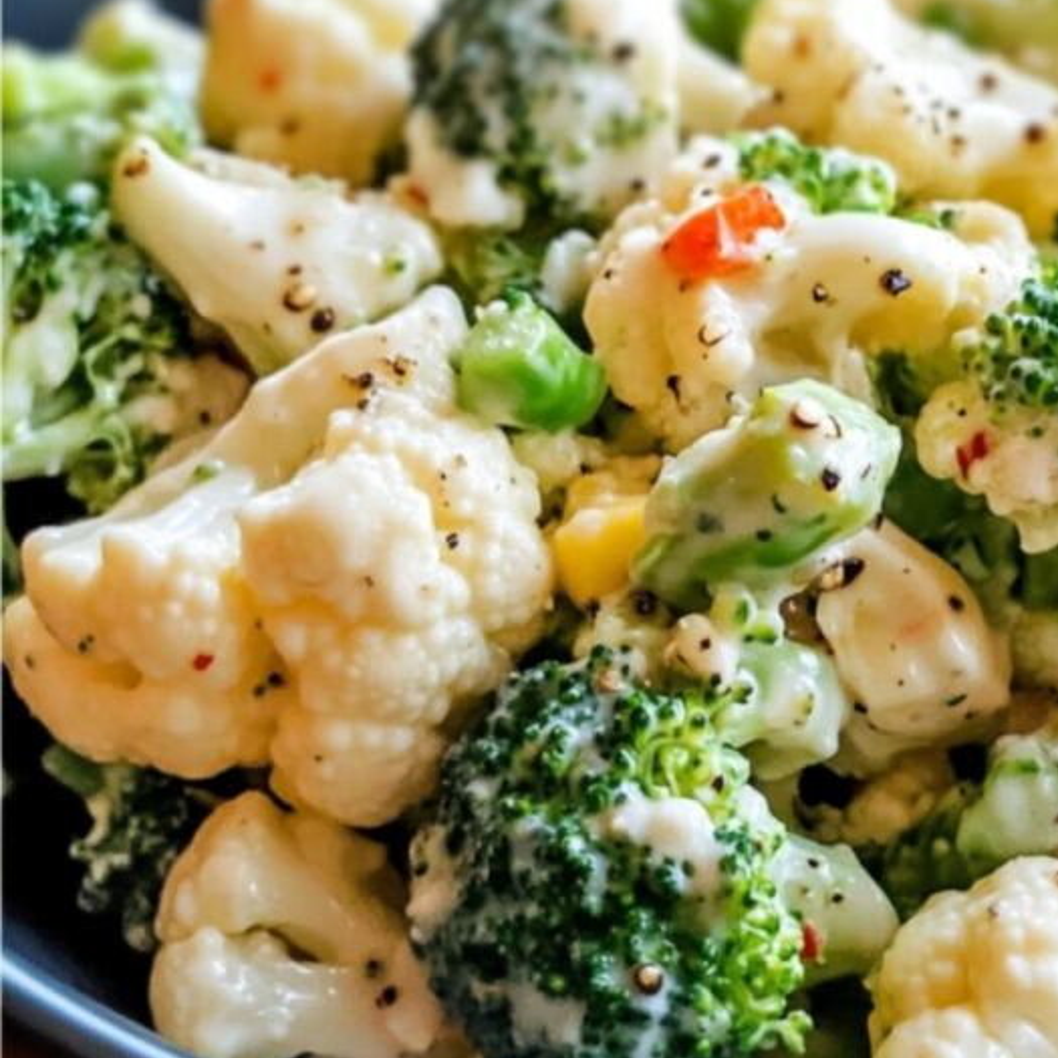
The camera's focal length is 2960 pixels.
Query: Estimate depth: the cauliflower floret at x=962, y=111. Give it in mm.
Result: 266 mm
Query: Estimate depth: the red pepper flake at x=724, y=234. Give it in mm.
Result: 239 mm
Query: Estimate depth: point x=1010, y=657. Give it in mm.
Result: 242 mm
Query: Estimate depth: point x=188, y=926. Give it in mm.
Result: 236 mm
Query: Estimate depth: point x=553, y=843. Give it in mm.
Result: 219 mm
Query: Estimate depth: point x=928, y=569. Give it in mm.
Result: 237 mm
